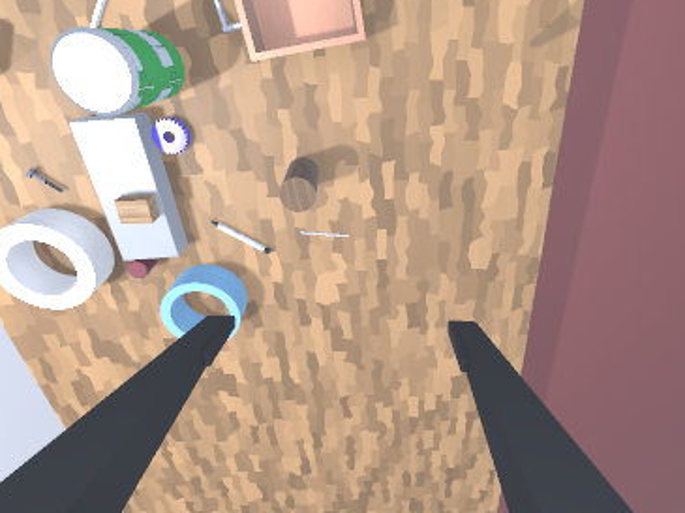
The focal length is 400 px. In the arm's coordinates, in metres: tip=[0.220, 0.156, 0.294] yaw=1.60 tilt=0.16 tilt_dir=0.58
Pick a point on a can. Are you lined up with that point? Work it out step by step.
Can: pixel (115, 68)
Spot straight below the gripper: (338, 125)
Error right in the image ≈ -0.177 m
Error up in the image ≈ 0.064 m
Image right, in the arm's axes = (cos(yaw), sin(yaw)) = (cos(1.60), sin(1.60)) = (-0.029, 1.000)
Image up, in the arm's axes = (-sin(yaw), cos(yaw)) = (-1.000, -0.029)
Move = error right × image right + error up × image up = -0.177 × (-0.029, 1.000) + 0.064 × (-1.000, -0.029) = (-0.059, -0.179) m
New position = tip + move = (0.220, 0.156) + (-0.059, -0.179) = (0.161, -0.023) m
Length of the move = √((-0.059)² + (-0.179)²) = 0.188 m
Lined up (within 0.02 m)? 0.188 ≥ 0.02, so no
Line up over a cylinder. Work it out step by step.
Cylinder: pixel (299, 185)
Spot straight below the gripper: (338, 125)
Error right in the image ≈ -0.041 m
Error up in the image ≈ -0.044 m
Image right, in the arm's axes = (cos(yaw), sin(yaw)) = (cos(1.60), sin(1.60)) = (-0.029, 1.000)
Image up, in the arm's axes = (-sin(yaw), cos(yaw)) = (-1.000, -0.029)
Move = error right × image right + error up × image up = -0.041 × (-0.029, 1.000) + (-0.044) × (-1.000, -0.029) = (0.045, -0.040) m
New position = tip + move = (0.220, 0.156) + (0.045, -0.040) = (0.265, 0.116) m
Length of the move = √(0.045² + (-0.040)²) = 0.060 m
Lined up before the move (within 0.02 m)? 0.060 ≥ 0.02, so no
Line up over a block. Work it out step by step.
Block: pixel (137, 209)
Spot straight below the gripper: (338, 125)
Error right in the image ≈ -0.221 m
Error up in the image ≈ -0.080 m
Image right, in the arm's axes = (cos(yaw), sin(yaw)) = (cos(1.60), sin(1.60)) = (-0.029, 1.000)
Image up, in the arm's axes = (-sin(yaw), cos(yaw)) = (-1.000, -0.029)
Move = error right × image right + error up × image up = -0.221 × (-0.029, 1.000) + (-0.080) × (-1.000, -0.029) = (0.086, -0.219) m
New position = tip + move = (0.220, 0.156) + (0.086, -0.219) = (0.306, -0.063) m
Length of the move = √(0.086² + (-0.219)²) = 0.235 m
Lined up before the move (within 0.02 m)? 0.235 ≥ 0.02, so no
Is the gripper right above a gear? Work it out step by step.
Gear: pixel (164, 138)
Spot straight below the gripper: (338, 125)
Error right in the image ≈ -0.196 m
Error up in the image ≈ -0.012 m
Image right, in the arm's axes = (cos(yaw), sin(yaw)) = (cos(1.60), sin(1.60)) = (-0.029, 1.000)
Image up, in the arm's axes = (-sin(yaw), cos(yaw)) = (-1.000, -0.029)
Move = error right × image right + error up × image up = -0.196 × (-0.029, 1.000) + (-0.012) × (-1.000, -0.029) = (0.018, -0.196) m
New position = tip + move = (0.220, 0.156) + (0.018, -0.196) = (0.238, -0.040) m
Length of the move = √(0.018² + (-0.196)²) = 0.197 m
Lined up (within 0.02 m)? 0.197 ≥ 0.02, so no
